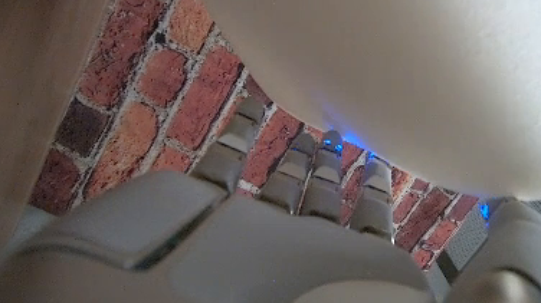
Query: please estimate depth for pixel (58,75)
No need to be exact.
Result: 0.51 m
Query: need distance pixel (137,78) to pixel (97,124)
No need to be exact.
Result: 0.10 m
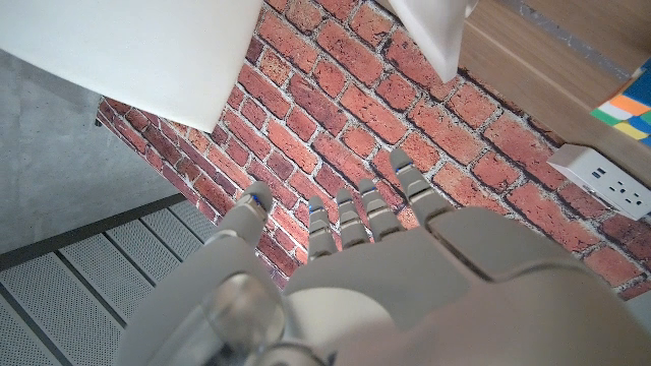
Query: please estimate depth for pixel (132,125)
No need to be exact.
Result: 0.87 m
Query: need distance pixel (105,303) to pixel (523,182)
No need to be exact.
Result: 1.70 m
